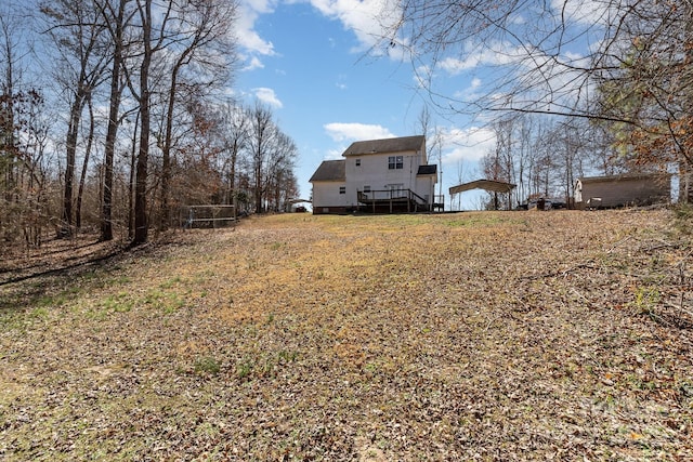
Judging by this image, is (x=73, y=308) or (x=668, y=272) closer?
(x=668, y=272)

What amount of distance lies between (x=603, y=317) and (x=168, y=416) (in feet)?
16.8

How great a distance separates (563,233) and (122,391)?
9987 mm

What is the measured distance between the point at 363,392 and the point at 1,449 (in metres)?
3.24

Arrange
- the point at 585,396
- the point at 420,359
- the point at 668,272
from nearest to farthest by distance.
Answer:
the point at 585,396, the point at 420,359, the point at 668,272

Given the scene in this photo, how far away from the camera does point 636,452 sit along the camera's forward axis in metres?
2.26

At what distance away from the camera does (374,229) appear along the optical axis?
13008 mm

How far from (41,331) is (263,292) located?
360 cm

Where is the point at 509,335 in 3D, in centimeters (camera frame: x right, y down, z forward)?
(206, 133, 399)

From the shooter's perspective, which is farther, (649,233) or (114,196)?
(114,196)

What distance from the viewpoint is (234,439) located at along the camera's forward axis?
2.79 metres

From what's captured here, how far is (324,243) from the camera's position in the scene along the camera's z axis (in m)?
10.7

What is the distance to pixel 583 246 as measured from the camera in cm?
679

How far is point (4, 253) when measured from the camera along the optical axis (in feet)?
33.2

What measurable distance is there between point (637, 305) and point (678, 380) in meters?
1.42

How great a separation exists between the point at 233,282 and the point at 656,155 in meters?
7.78

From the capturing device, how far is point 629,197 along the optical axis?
57.7 ft

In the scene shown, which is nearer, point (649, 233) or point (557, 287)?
point (557, 287)

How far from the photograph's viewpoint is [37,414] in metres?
3.20

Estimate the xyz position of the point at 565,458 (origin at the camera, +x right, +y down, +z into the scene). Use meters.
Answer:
(1.59, 1.65, 2.29)

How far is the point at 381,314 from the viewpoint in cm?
501

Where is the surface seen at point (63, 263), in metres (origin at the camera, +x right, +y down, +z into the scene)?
(-8.84, 1.01, 9.87)

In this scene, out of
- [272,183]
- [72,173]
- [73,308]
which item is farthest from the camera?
[272,183]
